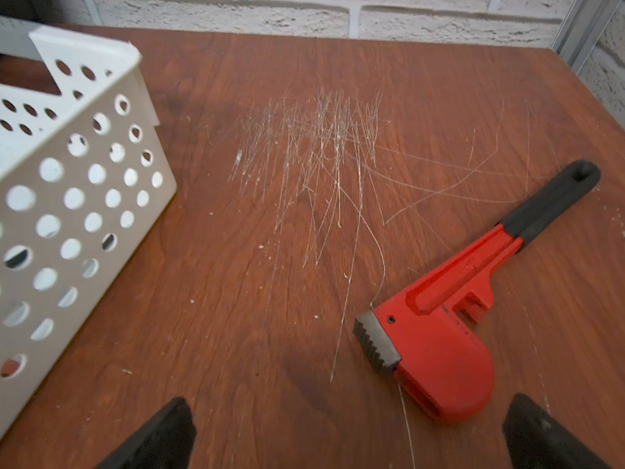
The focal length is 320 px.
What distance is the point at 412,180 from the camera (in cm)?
22.4

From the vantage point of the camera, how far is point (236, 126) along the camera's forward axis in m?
0.26

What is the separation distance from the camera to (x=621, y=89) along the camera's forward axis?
1.046 feet

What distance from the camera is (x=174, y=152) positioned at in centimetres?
24.6

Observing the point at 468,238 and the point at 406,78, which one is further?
the point at 406,78

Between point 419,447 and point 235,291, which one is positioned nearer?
point 419,447

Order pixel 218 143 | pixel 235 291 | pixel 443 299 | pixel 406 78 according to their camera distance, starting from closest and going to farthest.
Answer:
pixel 443 299 → pixel 235 291 → pixel 218 143 → pixel 406 78

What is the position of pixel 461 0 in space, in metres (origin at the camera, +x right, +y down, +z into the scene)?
(0.180, -0.265, 0.361)

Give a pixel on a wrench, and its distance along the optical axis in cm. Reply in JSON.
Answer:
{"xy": [451, 318], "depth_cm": 14.4}

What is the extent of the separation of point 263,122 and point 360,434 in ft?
0.72

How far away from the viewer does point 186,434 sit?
94 millimetres

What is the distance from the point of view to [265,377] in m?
0.15

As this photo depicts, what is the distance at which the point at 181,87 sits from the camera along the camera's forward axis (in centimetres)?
30.3

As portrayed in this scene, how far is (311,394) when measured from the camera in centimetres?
14.5

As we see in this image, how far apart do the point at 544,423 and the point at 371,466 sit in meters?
0.08

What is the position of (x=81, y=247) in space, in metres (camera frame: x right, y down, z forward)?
(-0.101, 0.005, 0.155)

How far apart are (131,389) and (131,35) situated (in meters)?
0.37

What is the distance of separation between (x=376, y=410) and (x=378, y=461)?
0.70 inches
